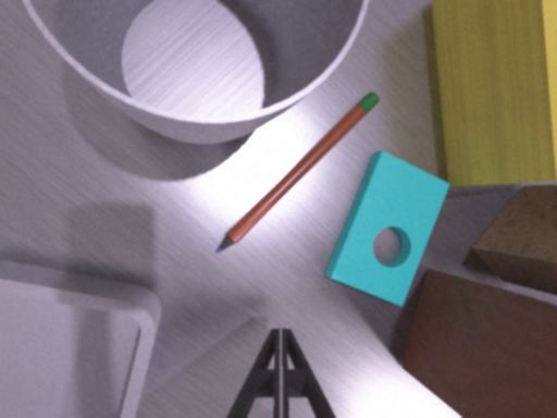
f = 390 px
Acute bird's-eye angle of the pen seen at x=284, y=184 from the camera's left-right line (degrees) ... 44°
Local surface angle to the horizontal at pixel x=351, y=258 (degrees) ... 0°
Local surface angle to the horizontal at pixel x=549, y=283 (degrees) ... 90°
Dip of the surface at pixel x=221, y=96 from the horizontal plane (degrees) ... 0°
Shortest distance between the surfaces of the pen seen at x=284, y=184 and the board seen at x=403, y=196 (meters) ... 0.02 m
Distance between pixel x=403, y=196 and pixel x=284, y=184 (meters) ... 0.06 m
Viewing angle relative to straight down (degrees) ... 12°
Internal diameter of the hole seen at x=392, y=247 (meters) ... 0.02 m
